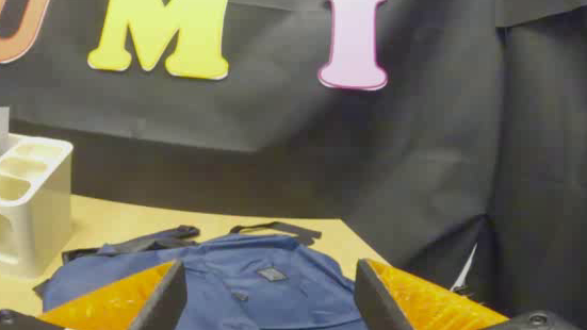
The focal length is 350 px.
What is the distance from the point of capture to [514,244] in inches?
27.58

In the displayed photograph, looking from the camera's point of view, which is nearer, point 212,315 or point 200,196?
point 212,315

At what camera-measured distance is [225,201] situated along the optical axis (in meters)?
0.779

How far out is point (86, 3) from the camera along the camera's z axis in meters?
0.669

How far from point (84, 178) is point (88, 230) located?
22.6 centimetres

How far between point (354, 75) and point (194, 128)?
371 mm

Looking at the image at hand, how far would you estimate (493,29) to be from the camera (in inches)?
28.98

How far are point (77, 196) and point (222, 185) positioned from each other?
354 millimetres

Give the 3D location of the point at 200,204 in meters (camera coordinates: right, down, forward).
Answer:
(-0.208, 0.104, 0.772)

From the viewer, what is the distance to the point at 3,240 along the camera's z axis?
1.026ft

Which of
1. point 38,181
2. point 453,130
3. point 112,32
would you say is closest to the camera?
point 38,181

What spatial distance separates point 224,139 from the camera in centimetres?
73.8

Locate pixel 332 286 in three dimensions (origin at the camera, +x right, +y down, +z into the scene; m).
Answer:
(0.052, 0.176, 0.421)

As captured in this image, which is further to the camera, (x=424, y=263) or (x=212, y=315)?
(x=424, y=263)

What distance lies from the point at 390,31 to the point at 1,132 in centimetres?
82.3

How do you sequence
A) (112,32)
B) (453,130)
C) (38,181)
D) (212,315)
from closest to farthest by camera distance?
(212,315) < (38,181) < (112,32) < (453,130)

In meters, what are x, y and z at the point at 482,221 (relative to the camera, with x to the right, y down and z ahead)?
(0.502, 0.179, 0.826)

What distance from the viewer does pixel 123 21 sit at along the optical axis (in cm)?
68.7

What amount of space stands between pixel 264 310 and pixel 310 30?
643mm

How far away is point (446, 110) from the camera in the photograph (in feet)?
2.562

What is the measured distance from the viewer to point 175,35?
0.711 m

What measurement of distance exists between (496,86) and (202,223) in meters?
0.792

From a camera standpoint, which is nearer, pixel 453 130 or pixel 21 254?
pixel 21 254
